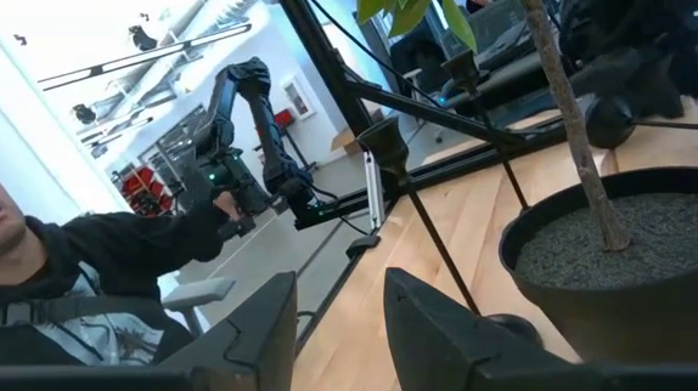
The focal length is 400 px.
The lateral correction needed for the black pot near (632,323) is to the right.
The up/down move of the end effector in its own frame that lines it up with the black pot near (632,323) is 59 mm down.
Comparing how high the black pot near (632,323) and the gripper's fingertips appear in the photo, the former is lower.
